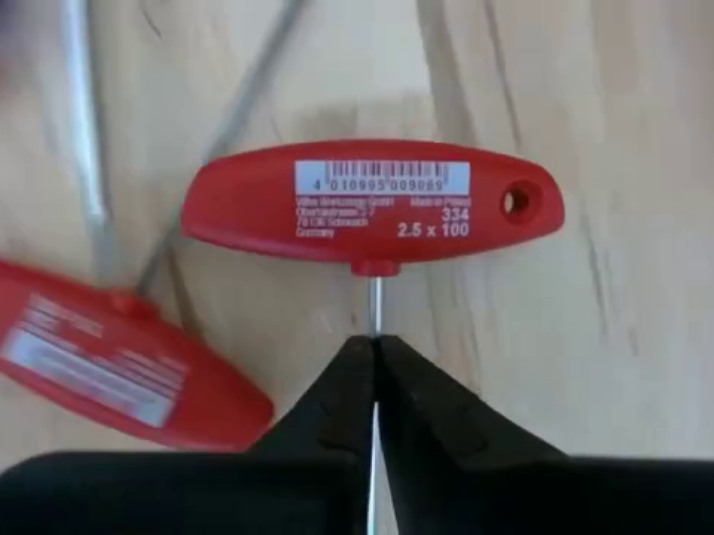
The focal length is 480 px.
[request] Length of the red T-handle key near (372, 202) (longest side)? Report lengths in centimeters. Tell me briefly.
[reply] Roughly 7.4 cm at its longest.
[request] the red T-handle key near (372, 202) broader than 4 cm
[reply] nope
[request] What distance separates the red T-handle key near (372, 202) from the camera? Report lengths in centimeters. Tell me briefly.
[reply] 8.9 cm.
